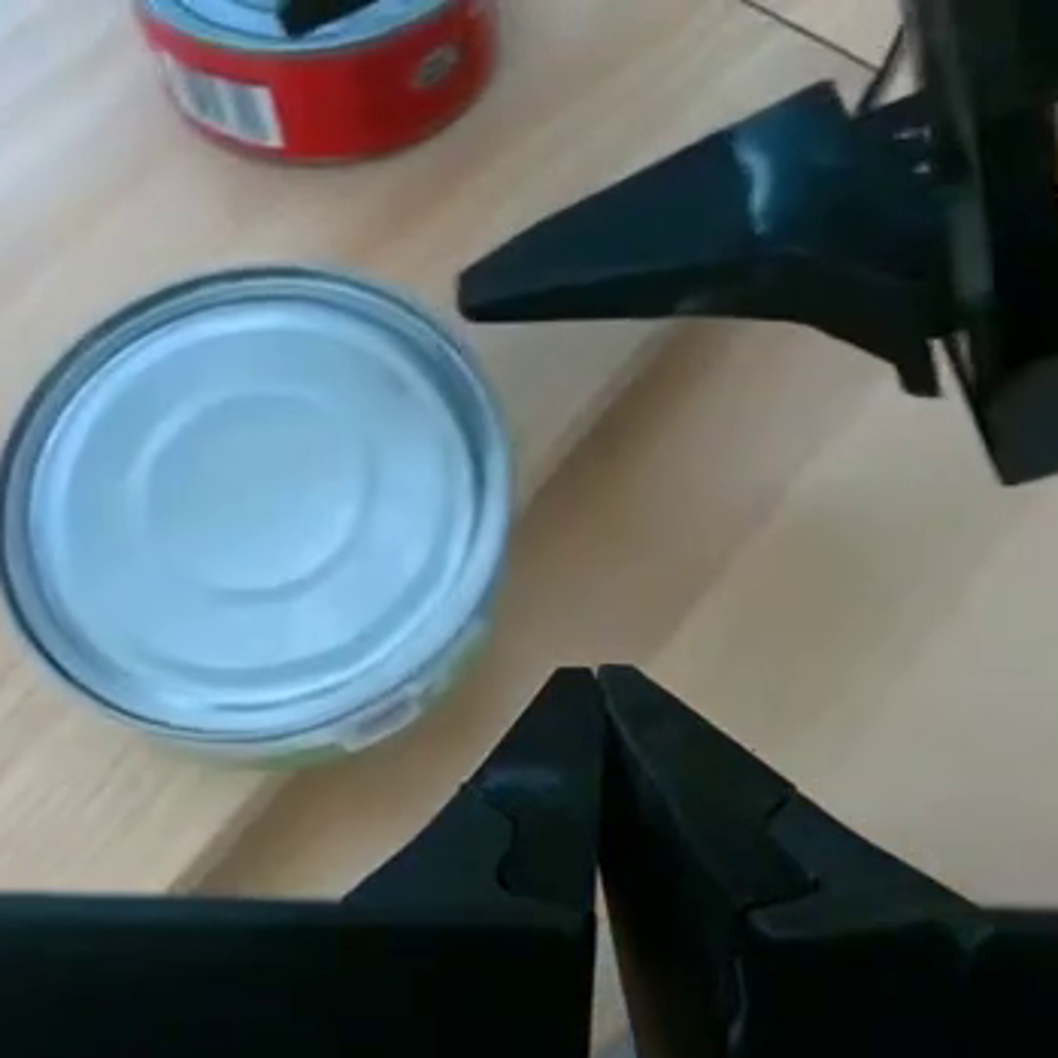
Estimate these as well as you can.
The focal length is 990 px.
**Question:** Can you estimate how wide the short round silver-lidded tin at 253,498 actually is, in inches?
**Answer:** Approx. 3.1 inches

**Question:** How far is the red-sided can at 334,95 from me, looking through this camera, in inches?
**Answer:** Approx. 8.1 inches

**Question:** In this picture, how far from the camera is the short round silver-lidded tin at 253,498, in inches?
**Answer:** Approx. 6.1 inches

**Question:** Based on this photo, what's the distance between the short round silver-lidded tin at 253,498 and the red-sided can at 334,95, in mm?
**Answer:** Approx. 103 millimeters

